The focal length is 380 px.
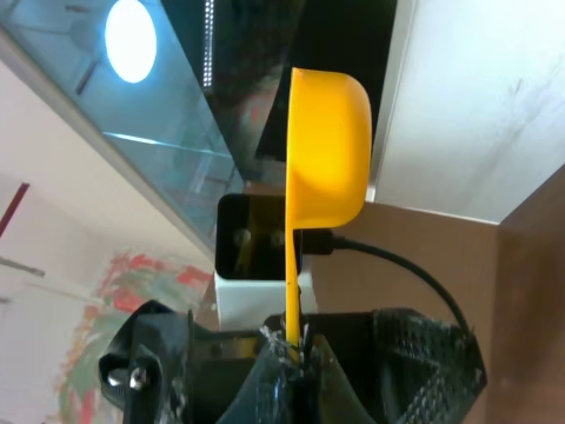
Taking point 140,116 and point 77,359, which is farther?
point 77,359

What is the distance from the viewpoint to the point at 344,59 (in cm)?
70.4

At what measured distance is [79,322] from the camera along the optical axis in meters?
2.587

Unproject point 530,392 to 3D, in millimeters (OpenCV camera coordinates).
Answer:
(469, 343, 692)

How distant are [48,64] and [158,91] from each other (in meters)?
0.311

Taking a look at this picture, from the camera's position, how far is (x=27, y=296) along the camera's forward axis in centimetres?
251.2

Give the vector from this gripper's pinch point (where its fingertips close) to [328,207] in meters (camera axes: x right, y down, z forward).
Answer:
(0.008, -0.036, 0.013)

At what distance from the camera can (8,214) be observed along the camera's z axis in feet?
7.235

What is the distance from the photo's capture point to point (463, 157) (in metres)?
0.819

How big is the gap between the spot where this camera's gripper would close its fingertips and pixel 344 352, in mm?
87

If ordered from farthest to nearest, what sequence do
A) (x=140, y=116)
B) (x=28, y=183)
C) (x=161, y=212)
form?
(x=28, y=183), (x=161, y=212), (x=140, y=116)

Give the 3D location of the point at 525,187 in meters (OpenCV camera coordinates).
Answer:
(0.565, -0.056, 0.852)

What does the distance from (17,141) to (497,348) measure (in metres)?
1.775

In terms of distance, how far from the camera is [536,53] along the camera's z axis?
54.4cm

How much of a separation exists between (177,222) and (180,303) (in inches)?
30.33

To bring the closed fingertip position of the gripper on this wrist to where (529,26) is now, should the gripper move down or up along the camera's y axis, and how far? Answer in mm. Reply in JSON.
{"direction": "up", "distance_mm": 294}

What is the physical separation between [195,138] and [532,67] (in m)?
0.938

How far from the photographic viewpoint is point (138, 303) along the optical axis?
2571mm

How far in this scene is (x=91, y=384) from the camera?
2.423m

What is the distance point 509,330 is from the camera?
84.3 cm

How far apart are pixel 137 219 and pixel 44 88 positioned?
106.6 cm

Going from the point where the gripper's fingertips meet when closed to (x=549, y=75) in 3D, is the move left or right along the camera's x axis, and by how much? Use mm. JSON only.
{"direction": "right", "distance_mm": 412}

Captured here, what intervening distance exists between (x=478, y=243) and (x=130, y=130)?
45.42 inches

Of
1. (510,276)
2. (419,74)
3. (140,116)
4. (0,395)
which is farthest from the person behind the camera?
(0,395)

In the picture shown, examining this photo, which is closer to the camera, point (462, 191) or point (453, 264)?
point (462, 191)

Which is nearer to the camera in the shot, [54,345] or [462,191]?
[462,191]

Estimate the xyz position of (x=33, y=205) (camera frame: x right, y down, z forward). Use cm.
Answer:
(-143.5, -3.8, 227.7)
